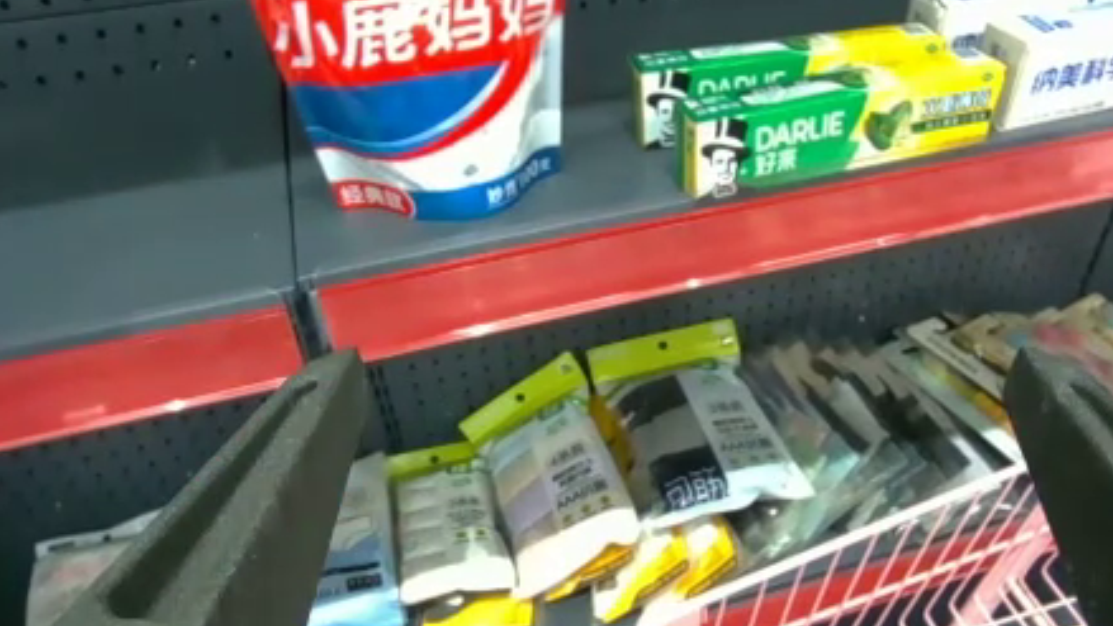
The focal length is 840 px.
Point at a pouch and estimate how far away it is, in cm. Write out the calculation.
Position in the image: (419, 77)
Endpoints: (287, 84), (561, 84)
Span in the image = 561 - 287 = 274 px
Real span ~ 13.6 cm
Distance = focal length * real span / span in the image = 840 * 13.6 / 274 = 41.7 cm
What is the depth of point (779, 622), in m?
0.791
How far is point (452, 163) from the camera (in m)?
0.425
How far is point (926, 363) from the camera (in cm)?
96.5
